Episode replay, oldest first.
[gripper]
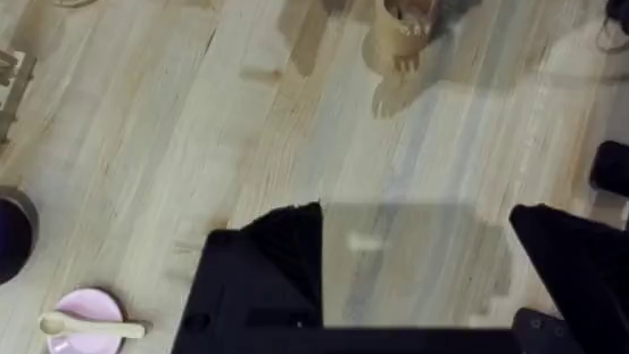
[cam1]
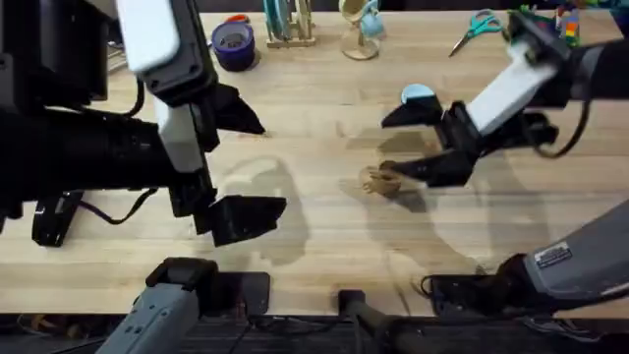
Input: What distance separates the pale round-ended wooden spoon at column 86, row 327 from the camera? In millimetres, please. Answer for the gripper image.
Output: 401 mm
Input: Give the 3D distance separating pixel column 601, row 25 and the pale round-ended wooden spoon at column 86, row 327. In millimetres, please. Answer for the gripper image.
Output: 586 mm
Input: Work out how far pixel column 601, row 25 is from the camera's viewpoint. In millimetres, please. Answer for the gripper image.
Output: 409 mm
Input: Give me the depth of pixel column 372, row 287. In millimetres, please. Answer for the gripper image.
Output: 394 mm
